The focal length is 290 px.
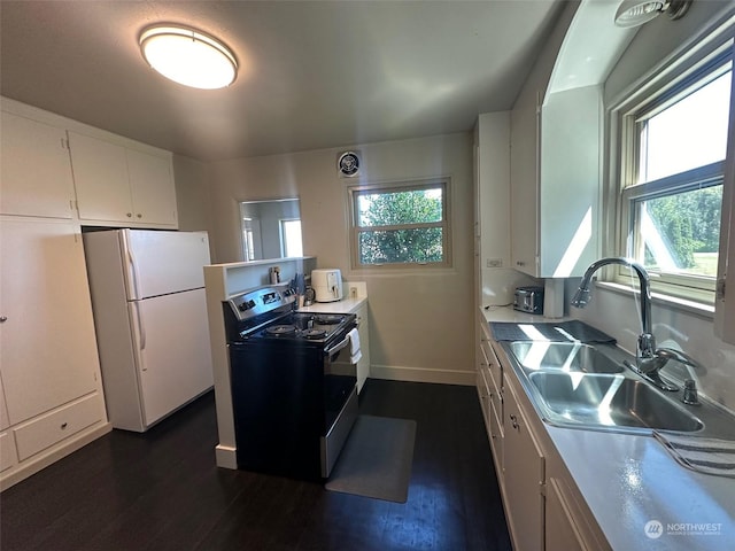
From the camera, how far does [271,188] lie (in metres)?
3.35

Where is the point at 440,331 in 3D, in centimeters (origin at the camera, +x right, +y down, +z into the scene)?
(76, 58, 305)

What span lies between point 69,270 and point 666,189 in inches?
145

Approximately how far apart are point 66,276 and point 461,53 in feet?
10.1

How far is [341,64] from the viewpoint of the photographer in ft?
5.60

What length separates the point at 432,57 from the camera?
1674 millimetres

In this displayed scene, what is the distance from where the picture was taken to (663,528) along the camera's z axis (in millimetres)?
554

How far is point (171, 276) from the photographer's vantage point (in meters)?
2.55

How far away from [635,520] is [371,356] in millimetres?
2752

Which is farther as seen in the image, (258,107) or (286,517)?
(258,107)

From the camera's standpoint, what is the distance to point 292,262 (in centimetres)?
283

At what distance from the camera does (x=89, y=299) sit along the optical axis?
2320 mm

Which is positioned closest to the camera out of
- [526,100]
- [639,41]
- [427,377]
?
[639,41]

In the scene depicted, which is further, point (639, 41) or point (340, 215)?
point (340, 215)

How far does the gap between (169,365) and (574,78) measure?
353cm

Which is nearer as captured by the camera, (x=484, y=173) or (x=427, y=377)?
(x=484, y=173)

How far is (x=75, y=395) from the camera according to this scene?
2.21 m

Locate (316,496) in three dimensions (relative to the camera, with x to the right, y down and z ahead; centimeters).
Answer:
(-30, 130, 171)

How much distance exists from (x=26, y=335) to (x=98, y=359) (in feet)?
1.69

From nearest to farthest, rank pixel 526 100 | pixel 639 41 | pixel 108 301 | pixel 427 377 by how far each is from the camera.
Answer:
pixel 639 41 → pixel 526 100 → pixel 108 301 → pixel 427 377

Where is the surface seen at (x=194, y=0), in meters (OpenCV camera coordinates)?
(-0.73, -1.16, 1.23)

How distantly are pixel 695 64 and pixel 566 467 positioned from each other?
1496 mm

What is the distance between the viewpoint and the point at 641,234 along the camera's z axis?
1504 millimetres
